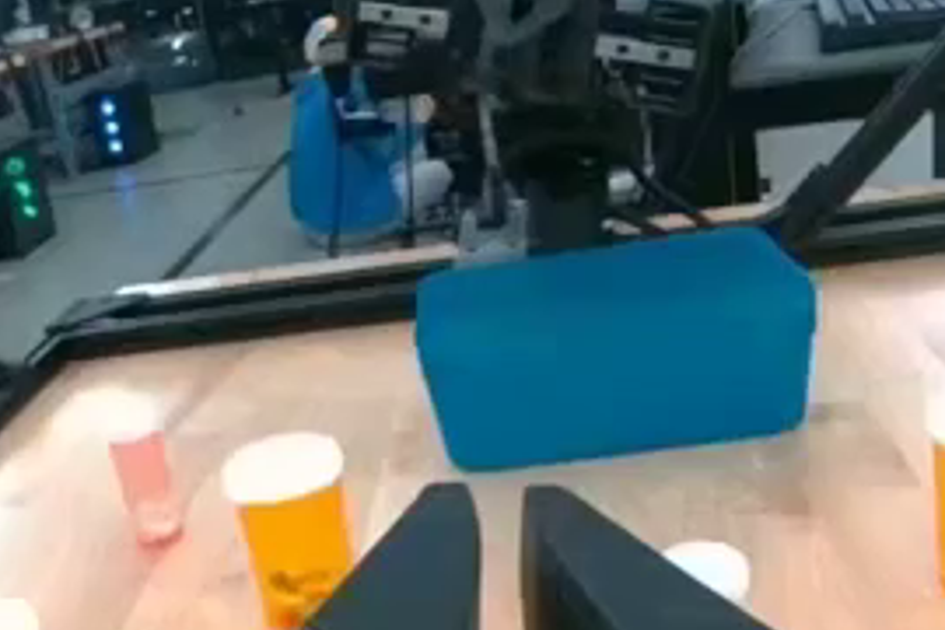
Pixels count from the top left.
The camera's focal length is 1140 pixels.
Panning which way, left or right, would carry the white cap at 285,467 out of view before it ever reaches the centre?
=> right
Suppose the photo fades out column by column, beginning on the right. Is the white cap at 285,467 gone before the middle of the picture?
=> no
